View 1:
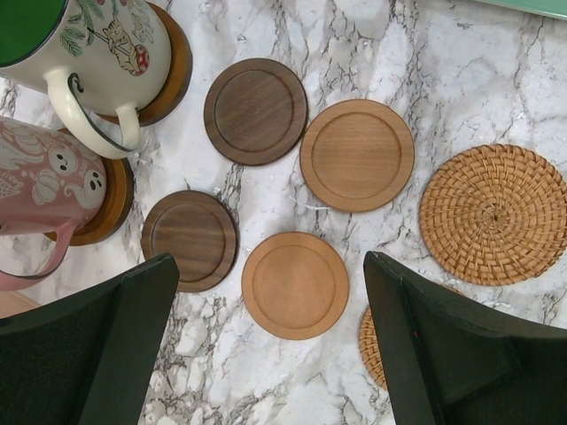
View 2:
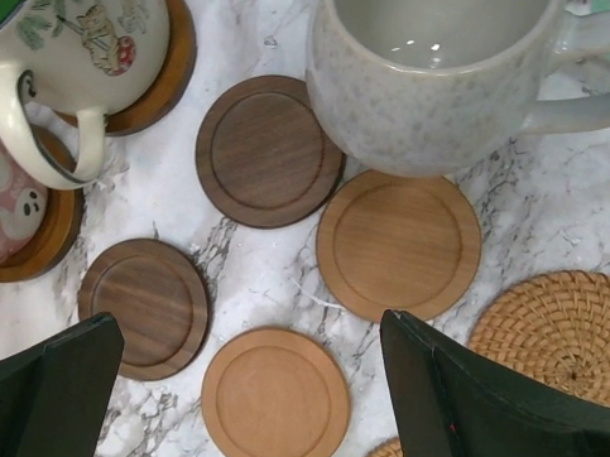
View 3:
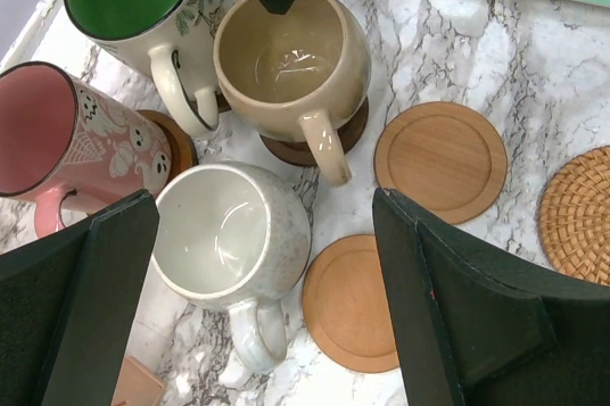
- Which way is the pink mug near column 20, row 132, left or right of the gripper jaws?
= left
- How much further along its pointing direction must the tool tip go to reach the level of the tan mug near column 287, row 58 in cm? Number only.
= 16.9
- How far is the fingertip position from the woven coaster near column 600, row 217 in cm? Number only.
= 24.7
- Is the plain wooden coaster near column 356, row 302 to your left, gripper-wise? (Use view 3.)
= no
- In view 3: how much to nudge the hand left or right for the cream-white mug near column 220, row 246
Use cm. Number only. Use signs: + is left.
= 4.0
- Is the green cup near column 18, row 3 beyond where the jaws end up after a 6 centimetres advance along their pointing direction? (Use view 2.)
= yes
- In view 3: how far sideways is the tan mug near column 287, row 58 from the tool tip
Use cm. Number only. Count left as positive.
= -1.0
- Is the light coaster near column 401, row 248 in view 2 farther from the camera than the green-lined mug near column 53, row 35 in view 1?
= yes
